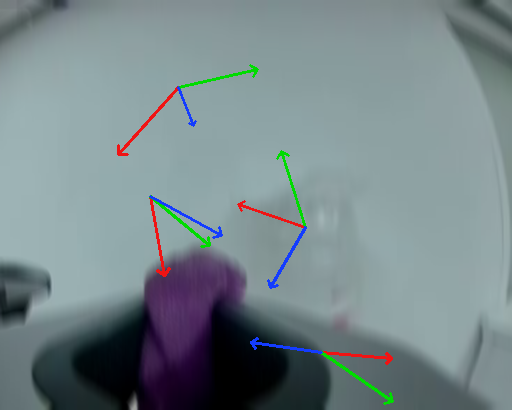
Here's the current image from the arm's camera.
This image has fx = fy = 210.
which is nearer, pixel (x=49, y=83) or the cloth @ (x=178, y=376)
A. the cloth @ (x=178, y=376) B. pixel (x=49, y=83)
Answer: A.
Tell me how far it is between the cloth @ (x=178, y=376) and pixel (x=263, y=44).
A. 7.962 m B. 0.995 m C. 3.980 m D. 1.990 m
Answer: B.
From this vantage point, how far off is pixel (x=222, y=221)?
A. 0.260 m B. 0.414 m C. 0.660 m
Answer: C.
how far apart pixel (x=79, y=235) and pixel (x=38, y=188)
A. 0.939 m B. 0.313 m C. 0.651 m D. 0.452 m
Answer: B.
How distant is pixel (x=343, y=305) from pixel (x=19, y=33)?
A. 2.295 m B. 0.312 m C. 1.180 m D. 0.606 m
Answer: A.
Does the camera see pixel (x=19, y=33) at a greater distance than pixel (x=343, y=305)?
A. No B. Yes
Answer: B.
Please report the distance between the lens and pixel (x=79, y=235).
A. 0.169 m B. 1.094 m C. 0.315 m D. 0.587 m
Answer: D.
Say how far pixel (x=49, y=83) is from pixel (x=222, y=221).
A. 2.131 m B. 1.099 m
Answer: B.
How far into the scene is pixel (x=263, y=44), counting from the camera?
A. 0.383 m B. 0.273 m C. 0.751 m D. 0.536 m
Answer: C.
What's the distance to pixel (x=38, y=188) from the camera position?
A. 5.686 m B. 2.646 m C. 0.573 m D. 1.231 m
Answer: C.
